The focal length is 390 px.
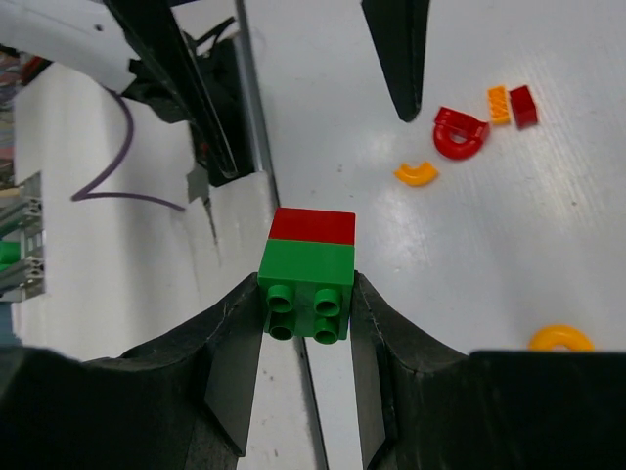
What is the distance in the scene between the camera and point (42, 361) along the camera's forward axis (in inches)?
1.38

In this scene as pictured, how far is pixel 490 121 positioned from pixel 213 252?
1.174ft

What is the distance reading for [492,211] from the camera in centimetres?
34.7

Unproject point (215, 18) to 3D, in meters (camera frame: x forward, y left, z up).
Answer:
(0.546, 0.151, 0.308)

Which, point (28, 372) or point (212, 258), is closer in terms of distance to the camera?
point (28, 372)

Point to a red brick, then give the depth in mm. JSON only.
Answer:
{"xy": [313, 225], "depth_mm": 144}

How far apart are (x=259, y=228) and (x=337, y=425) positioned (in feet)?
0.767

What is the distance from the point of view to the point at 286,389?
0.423m

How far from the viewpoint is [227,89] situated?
0.499 m

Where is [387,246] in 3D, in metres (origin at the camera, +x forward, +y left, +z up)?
(0.391, -0.068, -0.013)

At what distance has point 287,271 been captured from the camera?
127 millimetres

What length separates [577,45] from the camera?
32.9 cm

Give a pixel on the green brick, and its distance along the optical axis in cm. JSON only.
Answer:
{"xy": [305, 280], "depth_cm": 12.4}

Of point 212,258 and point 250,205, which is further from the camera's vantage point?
point 212,258

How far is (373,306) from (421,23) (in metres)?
0.102

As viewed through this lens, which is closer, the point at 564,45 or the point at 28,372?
the point at 28,372

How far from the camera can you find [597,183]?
0.311 meters

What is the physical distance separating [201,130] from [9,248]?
834mm

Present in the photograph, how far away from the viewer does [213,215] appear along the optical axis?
505 millimetres
